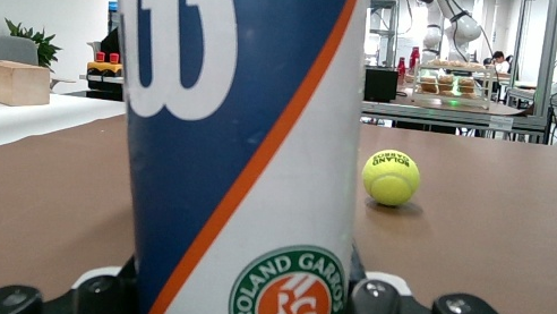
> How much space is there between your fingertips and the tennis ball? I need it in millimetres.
About 373 millimetres straight-line.
